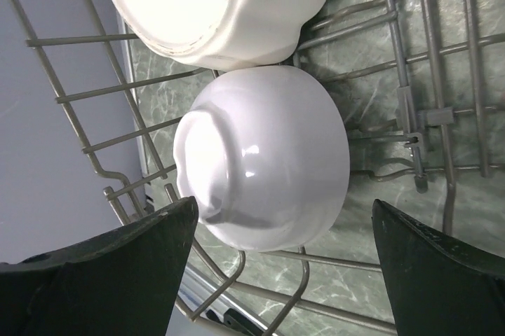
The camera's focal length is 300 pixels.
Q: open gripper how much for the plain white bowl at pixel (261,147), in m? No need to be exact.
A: 0.09 meters
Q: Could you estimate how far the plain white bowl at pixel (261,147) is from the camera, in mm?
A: 128 millimeters
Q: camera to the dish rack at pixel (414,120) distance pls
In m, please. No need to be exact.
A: 0.15 meters
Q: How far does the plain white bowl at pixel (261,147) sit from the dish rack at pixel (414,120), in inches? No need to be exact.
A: 3 inches
